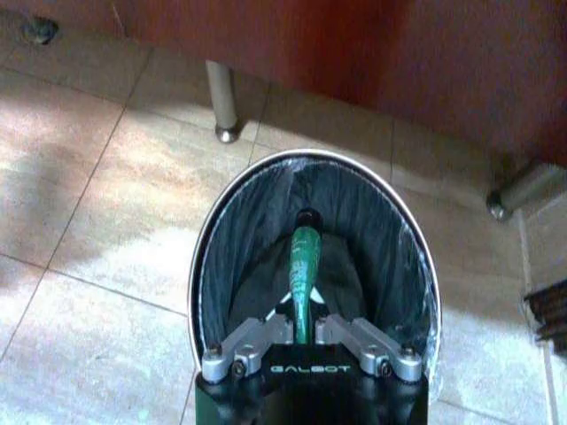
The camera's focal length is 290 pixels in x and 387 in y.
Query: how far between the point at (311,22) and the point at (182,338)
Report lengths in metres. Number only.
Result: 0.427
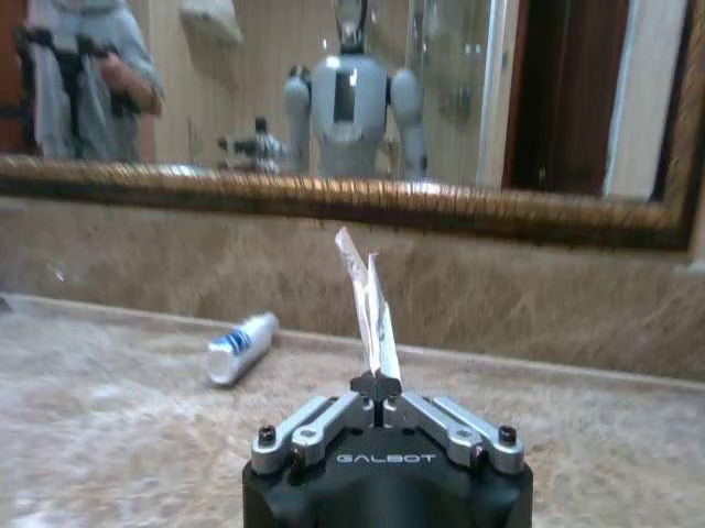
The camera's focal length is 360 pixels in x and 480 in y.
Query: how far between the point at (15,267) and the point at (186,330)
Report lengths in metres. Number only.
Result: 0.335
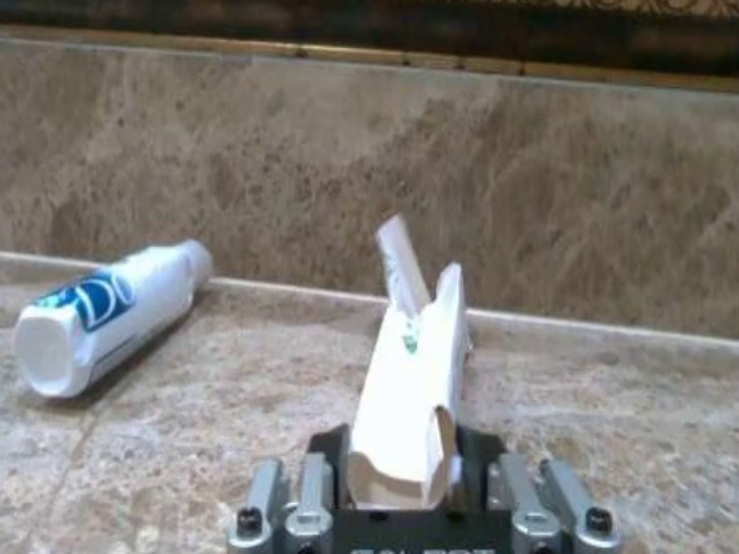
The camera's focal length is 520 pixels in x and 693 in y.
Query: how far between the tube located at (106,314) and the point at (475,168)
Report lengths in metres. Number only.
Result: 0.229
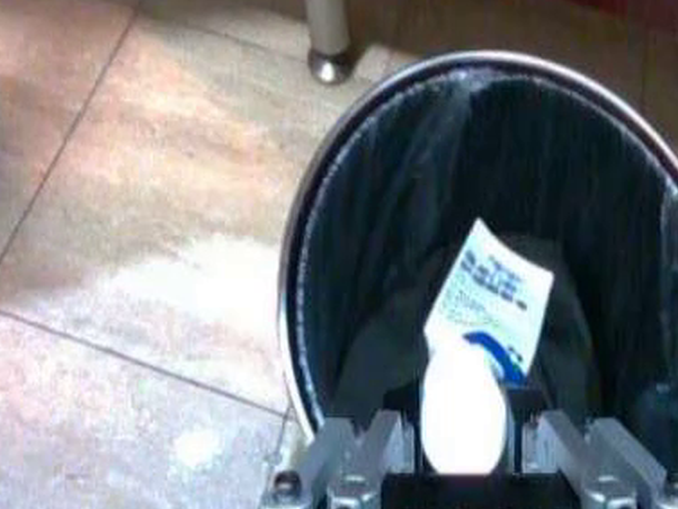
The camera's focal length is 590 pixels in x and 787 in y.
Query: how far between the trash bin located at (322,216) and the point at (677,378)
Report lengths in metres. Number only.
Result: 0.209
